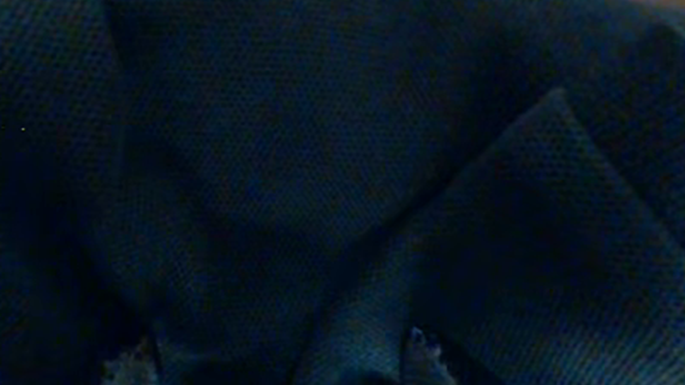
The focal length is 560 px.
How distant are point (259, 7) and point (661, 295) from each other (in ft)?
0.237

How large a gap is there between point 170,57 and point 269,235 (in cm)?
3.2

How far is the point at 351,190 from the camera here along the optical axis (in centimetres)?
9.2

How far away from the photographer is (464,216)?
0.306 feet

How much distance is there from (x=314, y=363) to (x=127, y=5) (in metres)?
0.064

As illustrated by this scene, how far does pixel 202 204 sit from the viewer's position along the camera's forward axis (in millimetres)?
88

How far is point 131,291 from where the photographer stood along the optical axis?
0.286 ft

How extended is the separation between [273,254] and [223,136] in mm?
21

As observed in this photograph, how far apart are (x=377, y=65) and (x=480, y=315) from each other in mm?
44

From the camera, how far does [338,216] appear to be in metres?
0.093

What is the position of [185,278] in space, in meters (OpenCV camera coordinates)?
(-0.026, 0.014, 0.089)

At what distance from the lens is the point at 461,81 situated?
93mm

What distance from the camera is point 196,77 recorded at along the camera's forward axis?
83mm

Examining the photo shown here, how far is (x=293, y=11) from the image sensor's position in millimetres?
84

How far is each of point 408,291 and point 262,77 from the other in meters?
0.042

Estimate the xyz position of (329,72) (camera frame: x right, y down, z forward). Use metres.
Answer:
(-0.002, -0.019, 0.087)

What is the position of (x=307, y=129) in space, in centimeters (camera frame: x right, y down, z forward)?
(-0.6, -1.0, 8.8)

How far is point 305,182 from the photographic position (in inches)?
3.54
